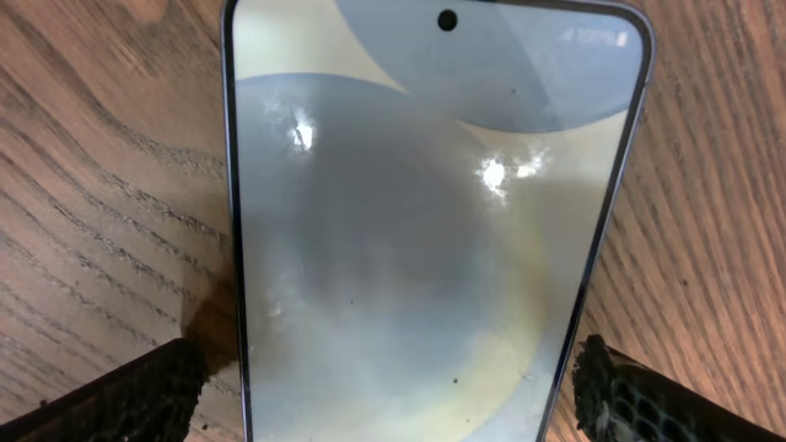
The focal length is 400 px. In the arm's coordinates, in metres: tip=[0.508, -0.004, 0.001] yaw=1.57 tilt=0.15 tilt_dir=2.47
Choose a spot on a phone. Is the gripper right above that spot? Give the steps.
Phone: at (432, 116)
Spot straight below the gripper: (390, 363)
Gap right in the picture ≈ 0.008 m
Gap up in the picture ≈ 0.058 m
Picture right, in the arm's axes = (cos(yaw), sin(yaw)) = (cos(1.57), sin(1.57)) = (0.001, 1.000)
Picture up, in the arm's axes = (-sin(yaw), cos(yaw)) = (-1.000, 0.001)
Move = gap right * picture right + gap up * picture up = 0.008 * (0.001, 1.000) + 0.058 * (-1.000, 0.001) = (-0.058, 0.008) m
Goal = tip + move = (0.508, -0.004) + (-0.058, 0.008) = (0.450, 0.004) m
Distance to move = sqrt((-0.058)^2 + 0.008^2) = 0.059 m
Lined up (within 0.02 m)? 0.059 >= 0.02, so no
